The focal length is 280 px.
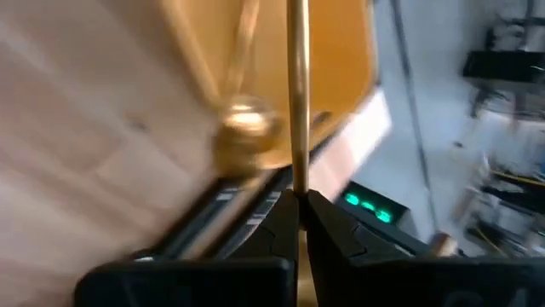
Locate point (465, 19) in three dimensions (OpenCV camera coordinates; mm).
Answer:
(1614, -1151, 2352)

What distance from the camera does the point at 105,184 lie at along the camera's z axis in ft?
0.702

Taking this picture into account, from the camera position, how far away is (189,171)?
0.256 m

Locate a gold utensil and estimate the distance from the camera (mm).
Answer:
[296, 94], 95 mm

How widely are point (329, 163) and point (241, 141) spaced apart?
0.544ft

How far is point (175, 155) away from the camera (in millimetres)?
243

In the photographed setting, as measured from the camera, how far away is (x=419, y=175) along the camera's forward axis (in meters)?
2.719

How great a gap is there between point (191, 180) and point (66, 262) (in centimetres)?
11.3

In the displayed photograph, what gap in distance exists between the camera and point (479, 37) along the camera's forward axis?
2.641 meters

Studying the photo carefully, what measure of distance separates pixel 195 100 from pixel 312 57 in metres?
0.120

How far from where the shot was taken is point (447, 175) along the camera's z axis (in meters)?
3.219

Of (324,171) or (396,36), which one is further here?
(396,36)

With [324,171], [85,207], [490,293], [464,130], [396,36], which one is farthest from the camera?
[464,130]

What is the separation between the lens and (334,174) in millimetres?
360

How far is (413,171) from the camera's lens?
2.614 m

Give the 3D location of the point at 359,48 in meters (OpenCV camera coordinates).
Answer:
(0.071, -0.090, 0.238)

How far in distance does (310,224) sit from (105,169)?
190 mm

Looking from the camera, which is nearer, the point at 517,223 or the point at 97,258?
the point at 97,258
